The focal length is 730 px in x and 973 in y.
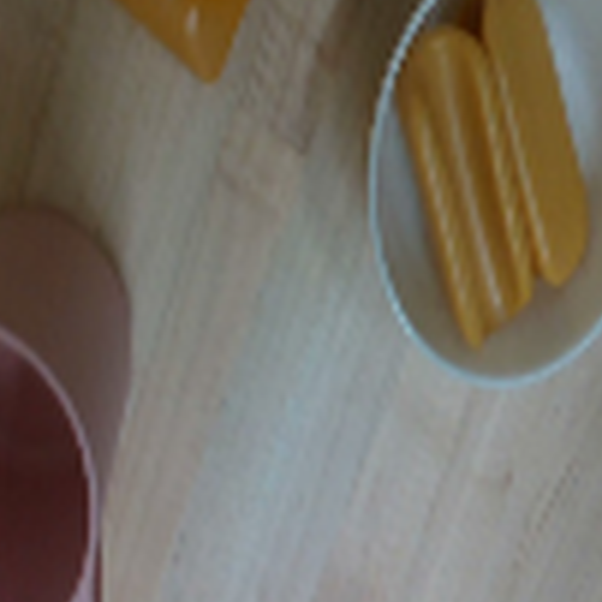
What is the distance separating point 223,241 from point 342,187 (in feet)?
0.167

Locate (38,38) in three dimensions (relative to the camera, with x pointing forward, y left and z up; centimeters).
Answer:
(27.8, 9.9, 7.4)

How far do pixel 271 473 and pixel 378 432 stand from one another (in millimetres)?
48

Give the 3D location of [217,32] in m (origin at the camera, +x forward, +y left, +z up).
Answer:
(0.261, 0.030, 0.071)

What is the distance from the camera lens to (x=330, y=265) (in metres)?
0.302

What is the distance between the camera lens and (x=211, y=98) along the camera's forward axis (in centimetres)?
28.7

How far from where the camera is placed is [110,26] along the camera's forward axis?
27.8cm

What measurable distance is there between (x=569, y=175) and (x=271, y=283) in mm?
119

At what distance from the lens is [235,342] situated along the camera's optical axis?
306mm

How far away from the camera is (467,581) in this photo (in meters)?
0.336

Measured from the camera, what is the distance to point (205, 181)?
0.293 metres

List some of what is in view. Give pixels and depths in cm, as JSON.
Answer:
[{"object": "pink cup", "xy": [2, 473], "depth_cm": 28.9}]

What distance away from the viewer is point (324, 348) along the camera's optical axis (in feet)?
1.013

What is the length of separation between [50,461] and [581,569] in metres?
0.233

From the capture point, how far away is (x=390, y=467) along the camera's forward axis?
12.64 inches
